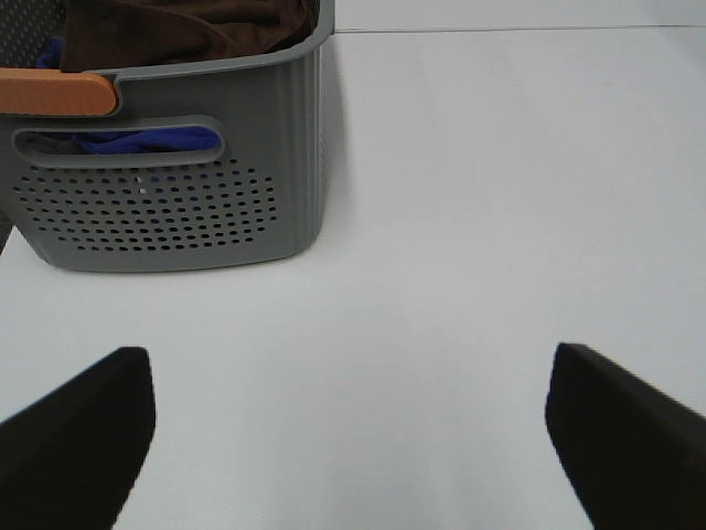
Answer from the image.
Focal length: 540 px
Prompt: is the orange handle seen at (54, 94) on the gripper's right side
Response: No.

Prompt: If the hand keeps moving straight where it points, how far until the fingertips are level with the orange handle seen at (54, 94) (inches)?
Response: Roughly 7.9 in.

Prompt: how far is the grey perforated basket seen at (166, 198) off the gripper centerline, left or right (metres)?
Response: Left by 0.122 m.

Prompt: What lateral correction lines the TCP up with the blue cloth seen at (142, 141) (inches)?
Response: Left by 5.1 in.

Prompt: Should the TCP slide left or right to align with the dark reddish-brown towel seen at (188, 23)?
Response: Left.

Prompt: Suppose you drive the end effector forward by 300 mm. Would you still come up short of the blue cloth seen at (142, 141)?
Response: No.

